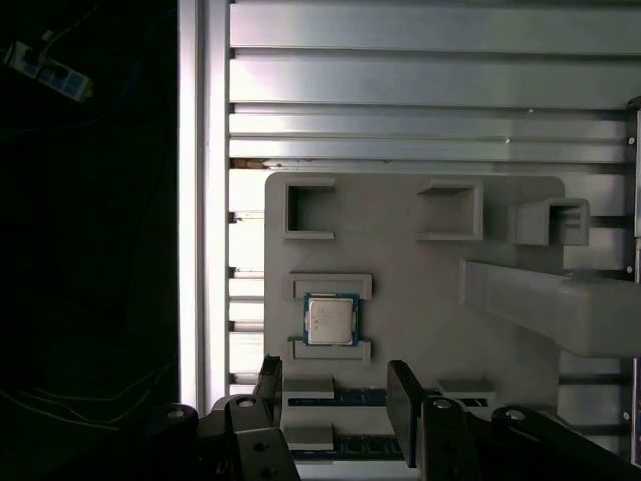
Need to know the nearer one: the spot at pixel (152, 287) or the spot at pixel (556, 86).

The spot at pixel (556, 86)

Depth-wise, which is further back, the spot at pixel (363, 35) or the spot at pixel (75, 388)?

The spot at pixel (75, 388)

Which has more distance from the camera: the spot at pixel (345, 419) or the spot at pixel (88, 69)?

The spot at pixel (88, 69)

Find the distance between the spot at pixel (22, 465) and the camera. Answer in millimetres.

1160 millimeters

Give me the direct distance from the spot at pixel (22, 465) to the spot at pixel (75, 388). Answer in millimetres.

289 millimeters

